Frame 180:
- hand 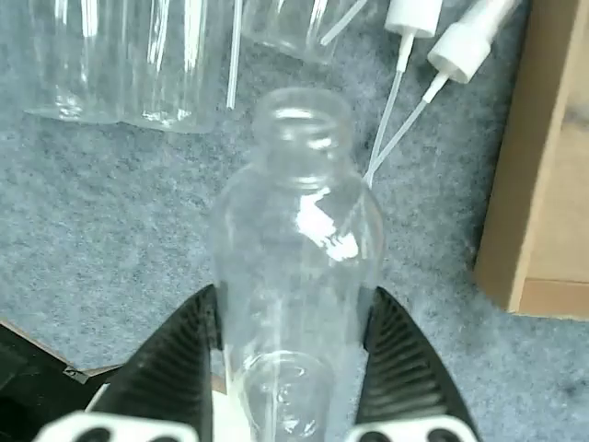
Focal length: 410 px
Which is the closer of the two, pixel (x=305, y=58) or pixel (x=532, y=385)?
pixel (x=305, y=58)
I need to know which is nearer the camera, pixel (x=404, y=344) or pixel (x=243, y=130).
pixel (x=404, y=344)
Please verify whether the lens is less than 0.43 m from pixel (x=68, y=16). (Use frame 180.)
yep
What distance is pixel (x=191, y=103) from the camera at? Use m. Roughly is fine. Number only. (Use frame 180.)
0.21
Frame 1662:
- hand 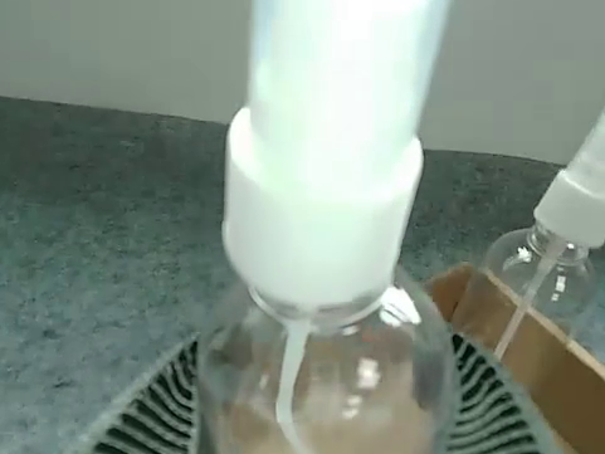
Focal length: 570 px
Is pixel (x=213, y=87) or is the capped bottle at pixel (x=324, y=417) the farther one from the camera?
pixel (x=213, y=87)
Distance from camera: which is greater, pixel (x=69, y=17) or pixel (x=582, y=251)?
pixel (x=69, y=17)
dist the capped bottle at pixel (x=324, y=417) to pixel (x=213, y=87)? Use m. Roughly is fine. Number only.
0.31
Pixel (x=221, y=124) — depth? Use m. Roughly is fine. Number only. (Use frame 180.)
0.21
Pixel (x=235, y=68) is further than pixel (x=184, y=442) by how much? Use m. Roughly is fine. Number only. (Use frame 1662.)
0.27
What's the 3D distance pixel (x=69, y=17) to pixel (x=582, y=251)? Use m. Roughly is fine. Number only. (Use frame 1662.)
0.32
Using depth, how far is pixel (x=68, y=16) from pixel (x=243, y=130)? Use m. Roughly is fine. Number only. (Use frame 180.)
0.10
